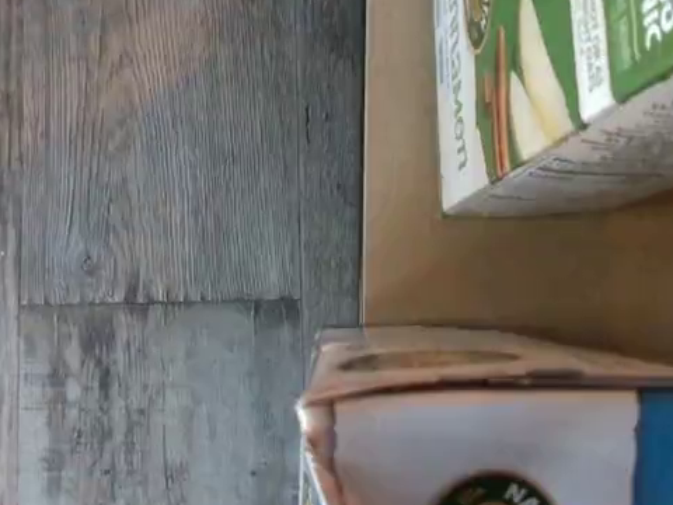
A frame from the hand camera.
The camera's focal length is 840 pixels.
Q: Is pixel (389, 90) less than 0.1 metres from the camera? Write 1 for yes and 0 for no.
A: 0
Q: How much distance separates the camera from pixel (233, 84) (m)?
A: 0.41 metres
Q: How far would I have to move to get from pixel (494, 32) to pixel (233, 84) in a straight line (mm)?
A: 202 millimetres
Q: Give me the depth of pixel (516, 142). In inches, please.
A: 9 inches
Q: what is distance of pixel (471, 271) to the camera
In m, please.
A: 0.32 metres
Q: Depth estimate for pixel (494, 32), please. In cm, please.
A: 23 centimetres
